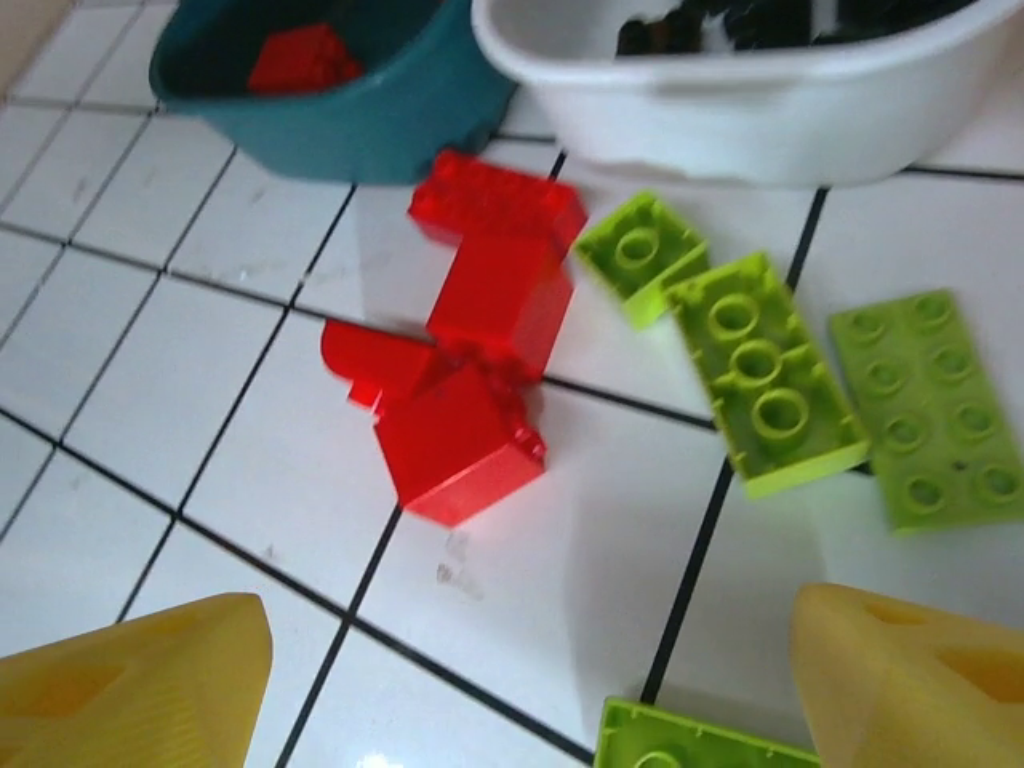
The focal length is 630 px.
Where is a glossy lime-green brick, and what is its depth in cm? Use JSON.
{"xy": [791, 428], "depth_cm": 16.6}
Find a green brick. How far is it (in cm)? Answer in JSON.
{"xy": [944, 456], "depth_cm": 15.7}
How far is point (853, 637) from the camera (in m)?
0.08
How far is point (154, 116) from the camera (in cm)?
39.7
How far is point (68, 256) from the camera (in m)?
0.37
